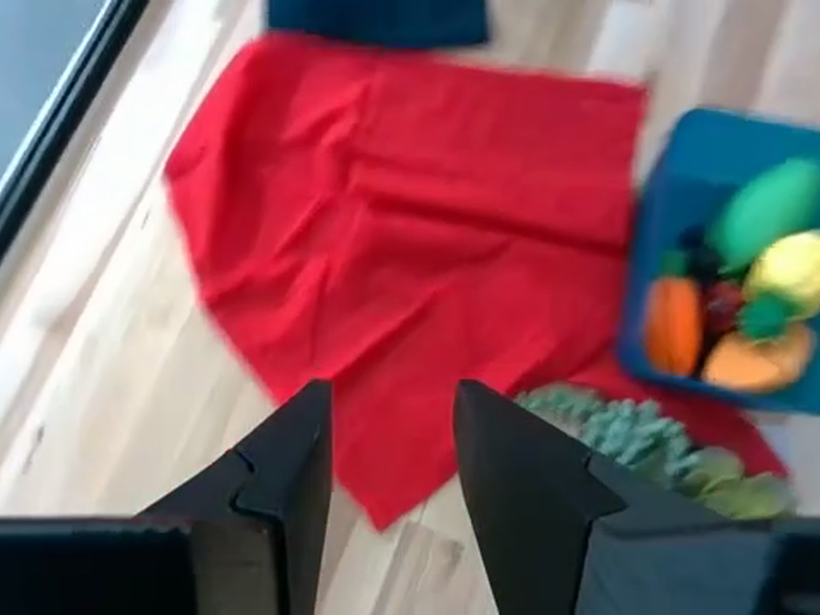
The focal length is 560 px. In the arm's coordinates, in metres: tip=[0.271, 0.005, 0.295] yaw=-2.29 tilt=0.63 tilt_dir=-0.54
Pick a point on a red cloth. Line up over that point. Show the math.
Red cloth: pixel (404, 185)
Spot straight below the gripper: (423, 451)
Gap right in the image: about -0.008 m
Gap up in the image: about 0.206 m
Image right, in the arm's axes = (cos(yaw), sin(yaw)) = (cos(-2.29), sin(-2.29)) = (-0.659, -0.752)
Image up, in the arm's axes = (-sin(yaw), cos(yaw)) = (0.752, -0.659)
Move = gap right * image right + gap up * image up = -0.008 * (-0.659, -0.752) + 0.206 * (0.752, -0.659) = (0.160, -0.130) m
Target = tip + move = (0.271, 0.005) + (0.160, -0.130) = (0.431, -0.125) m
Distance to move = sqrt(0.160^2 + (-0.130)^2) = 0.206 m
Already lined up (within 0.02 m)? 0.206 >= 0.02, so no
